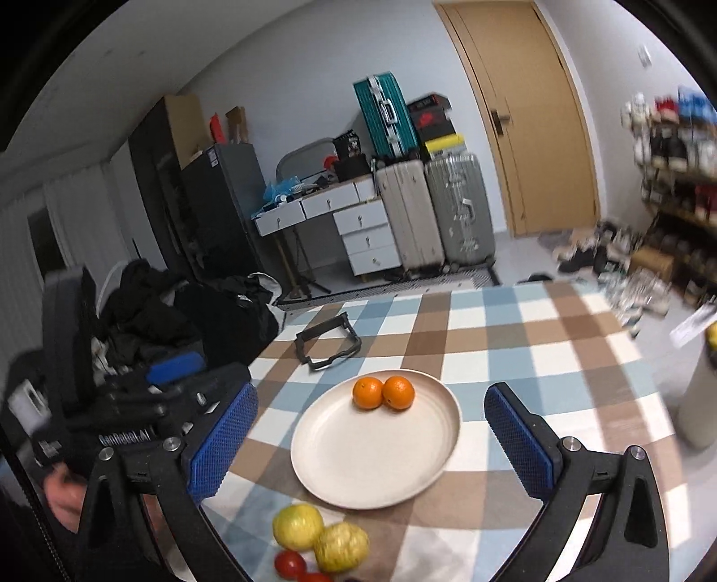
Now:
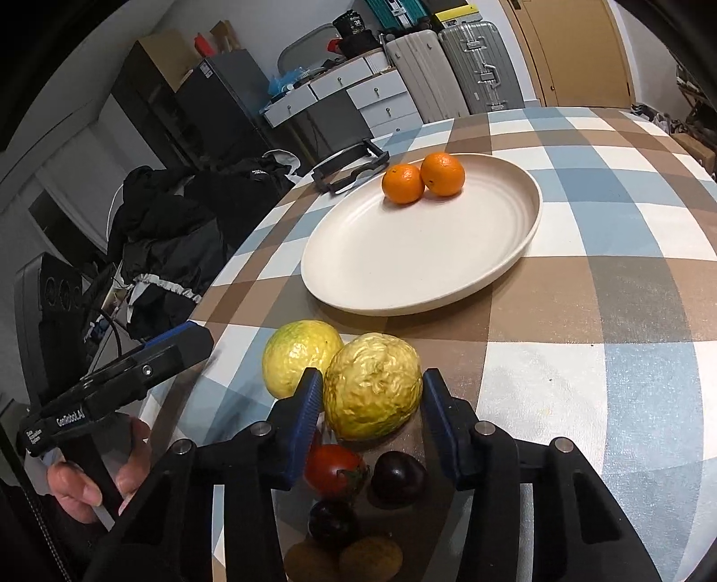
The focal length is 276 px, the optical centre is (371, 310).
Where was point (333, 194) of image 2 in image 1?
[311, 369]
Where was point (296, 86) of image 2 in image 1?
[289, 200]
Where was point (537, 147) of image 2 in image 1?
[482, 351]
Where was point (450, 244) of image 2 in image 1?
[395, 455]
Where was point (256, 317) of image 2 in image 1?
[251, 473]
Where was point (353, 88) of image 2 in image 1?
[339, 213]
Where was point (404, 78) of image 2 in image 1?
[387, 208]
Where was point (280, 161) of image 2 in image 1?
[263, 285]
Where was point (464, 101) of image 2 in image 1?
[439, 237]
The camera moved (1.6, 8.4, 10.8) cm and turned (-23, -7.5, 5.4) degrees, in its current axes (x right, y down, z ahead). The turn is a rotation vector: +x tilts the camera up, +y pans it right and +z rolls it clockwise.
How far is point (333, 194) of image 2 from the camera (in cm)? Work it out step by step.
Match in image 1: (311, 369)
Lens distortion: too large to triangulate
Depth by eye ~ 37.4 cm
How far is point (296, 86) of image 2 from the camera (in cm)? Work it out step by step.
Match in image 1: (289, 200)
Lens distortion: too large to triangulate
Depth by eye ~ 130.9 cm
